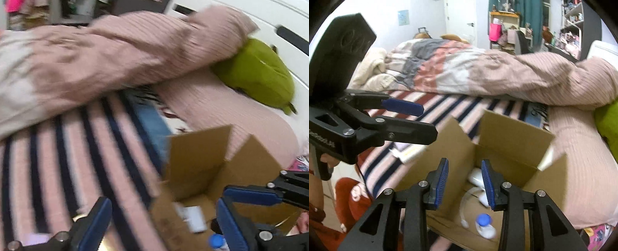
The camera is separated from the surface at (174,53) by 0.500 m.
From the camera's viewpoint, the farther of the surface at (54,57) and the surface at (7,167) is the surface at (54,57).
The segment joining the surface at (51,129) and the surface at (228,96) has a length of 0.534 m.
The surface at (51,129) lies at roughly 0.399 m from the camera.
